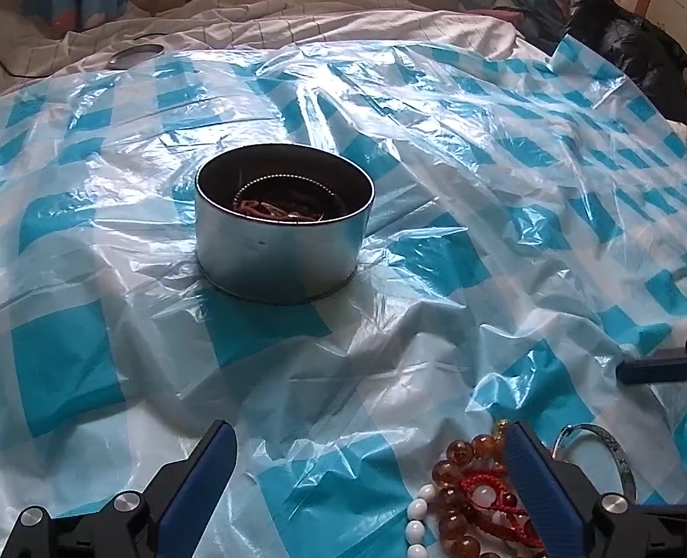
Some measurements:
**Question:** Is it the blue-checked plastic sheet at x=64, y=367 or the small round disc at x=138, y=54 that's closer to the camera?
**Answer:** the blue-checked plastic sheet

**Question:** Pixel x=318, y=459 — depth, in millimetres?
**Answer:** approximately 137 millimetres

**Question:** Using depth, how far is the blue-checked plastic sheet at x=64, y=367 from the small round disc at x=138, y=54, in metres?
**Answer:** approximately 0.603 metres

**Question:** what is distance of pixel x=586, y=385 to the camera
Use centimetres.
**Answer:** approximately 17.3 centimetres

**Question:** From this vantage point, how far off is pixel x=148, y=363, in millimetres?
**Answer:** approximately 154 millimetres

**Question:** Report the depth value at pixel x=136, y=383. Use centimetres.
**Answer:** approximately 15.1 centimetres

